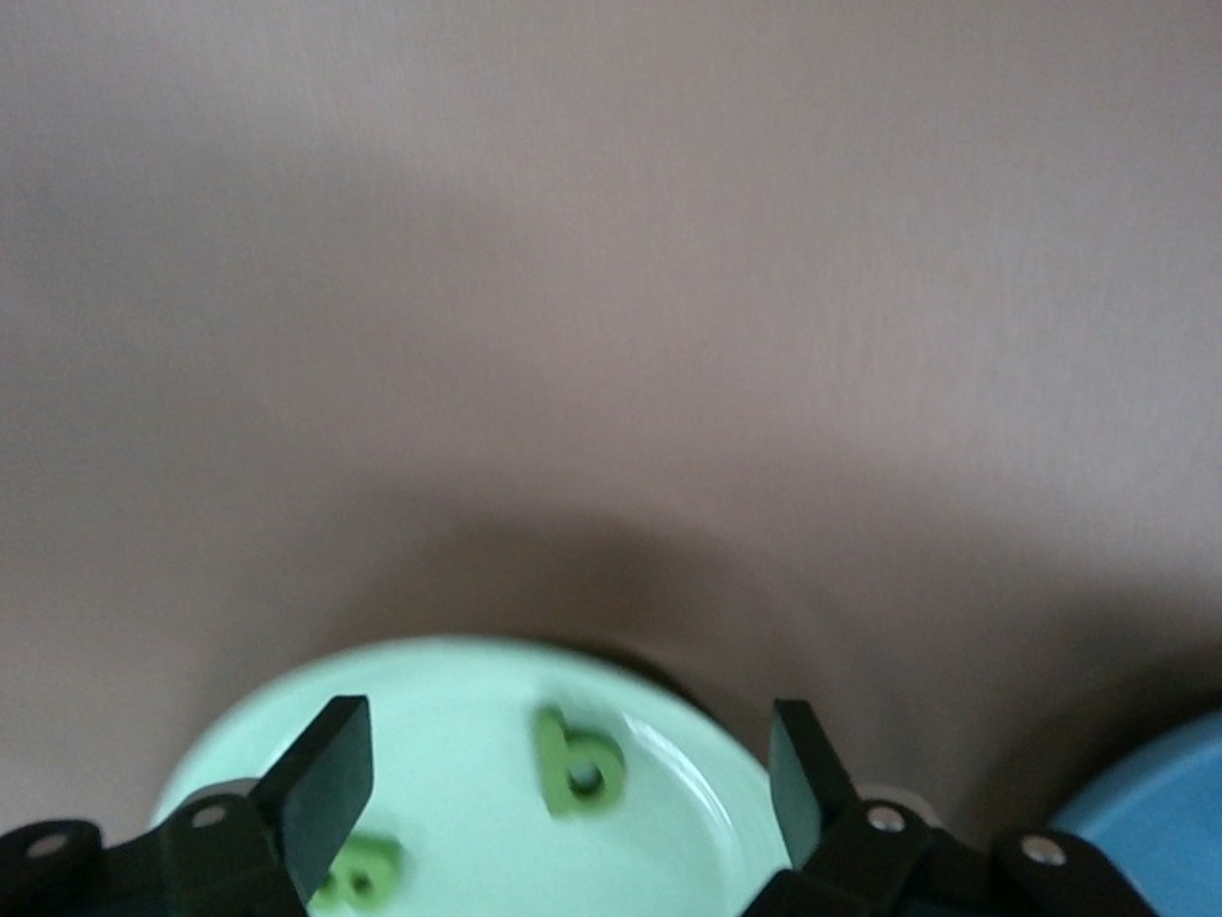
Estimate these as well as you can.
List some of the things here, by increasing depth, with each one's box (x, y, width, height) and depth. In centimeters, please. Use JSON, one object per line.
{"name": "blue plate", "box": [1056, 713, 166, 204], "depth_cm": 20.1}
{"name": "green letter", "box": [535, 709, 91, 109], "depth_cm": 21.4}
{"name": "mint green plate", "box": [157, 638, 632, 279], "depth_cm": 21.9}
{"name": "green letter", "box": [309, 835, 92, 76], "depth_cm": 22.7}

